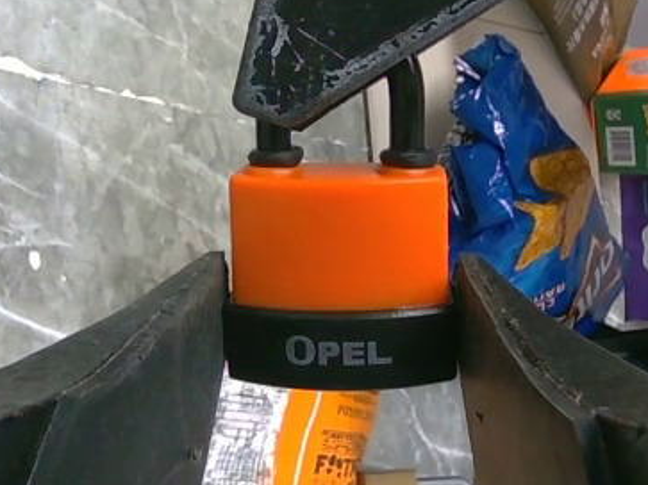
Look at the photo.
Quick one: depth of pixel (497, 209)? [cm] No need to be exact. Digits only. Answer: 38
Estimate the extra distance from the camera to pixel (557, 40) compared with pixel (127, 441). [cm] No need to be exact. Digits only. Answer: 46
What's farther from the viewpoint: pixel (145, 229) or pixel (584, 6)? Answer: pixel (584, 6)
What's the distance to pixel (145, 323) from the camera position? [cm] No need to be exact. Digits only. Answer: 11
